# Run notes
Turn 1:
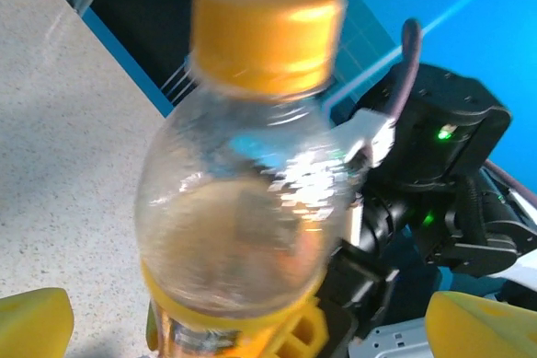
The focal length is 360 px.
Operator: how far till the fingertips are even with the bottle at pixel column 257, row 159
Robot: ~1.2 cm
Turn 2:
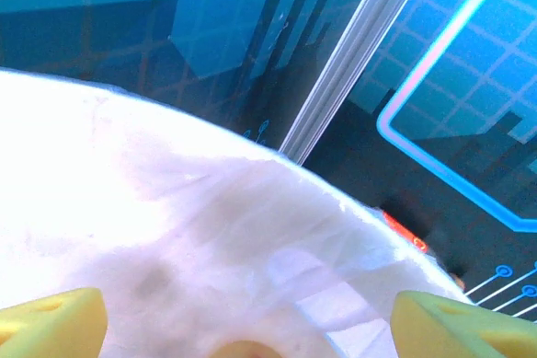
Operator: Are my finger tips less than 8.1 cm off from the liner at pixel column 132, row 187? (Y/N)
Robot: Y
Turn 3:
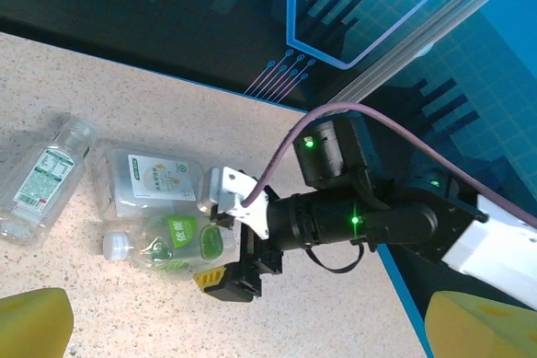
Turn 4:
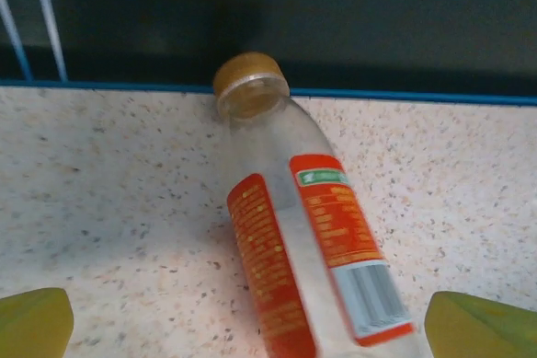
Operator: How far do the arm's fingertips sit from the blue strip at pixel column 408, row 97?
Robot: ~25.0 cm
